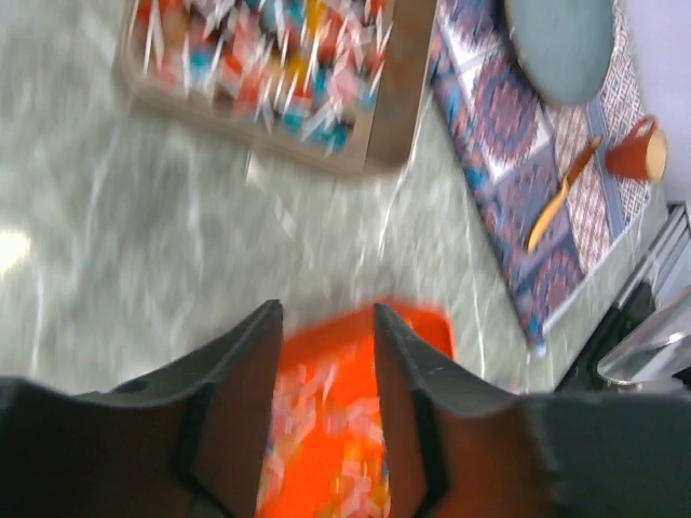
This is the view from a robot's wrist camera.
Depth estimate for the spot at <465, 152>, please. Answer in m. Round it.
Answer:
0.39m.
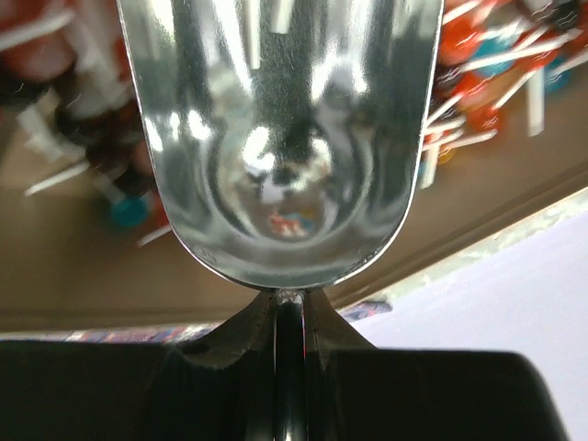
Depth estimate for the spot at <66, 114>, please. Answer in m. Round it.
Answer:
0.11m.
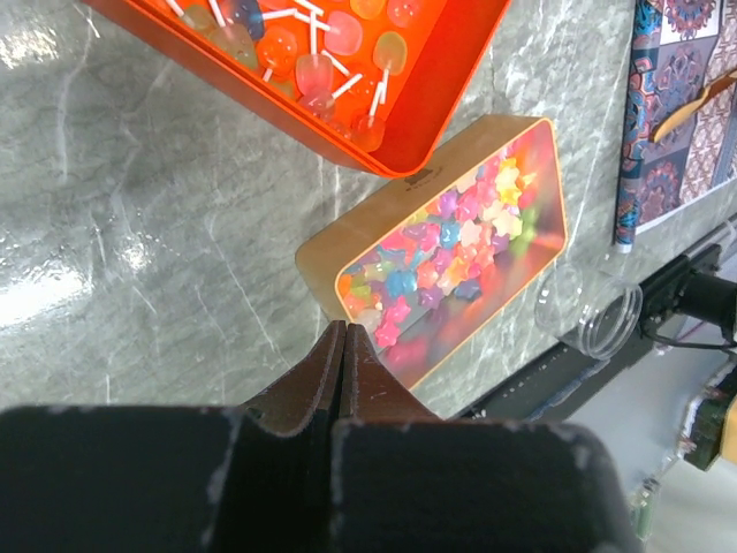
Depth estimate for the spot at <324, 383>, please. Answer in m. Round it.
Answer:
0.09m.
